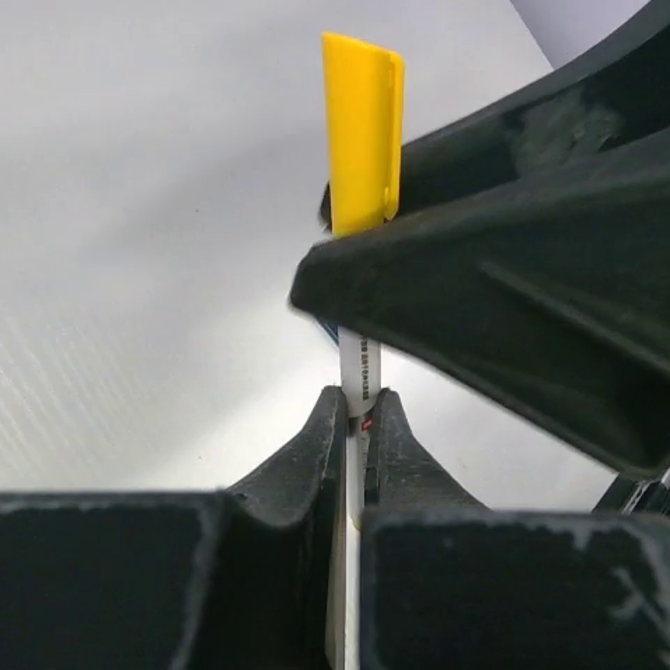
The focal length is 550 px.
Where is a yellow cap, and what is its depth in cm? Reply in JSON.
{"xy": [365, 73], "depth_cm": 9.4}
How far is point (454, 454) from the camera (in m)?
0.363
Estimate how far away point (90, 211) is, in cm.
28.9
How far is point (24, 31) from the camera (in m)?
0.301
